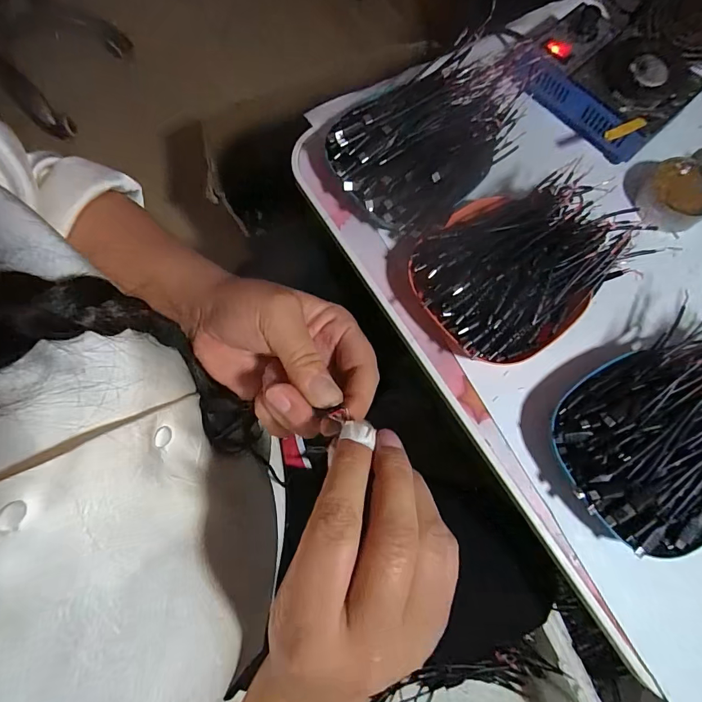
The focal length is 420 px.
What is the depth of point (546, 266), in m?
0.33
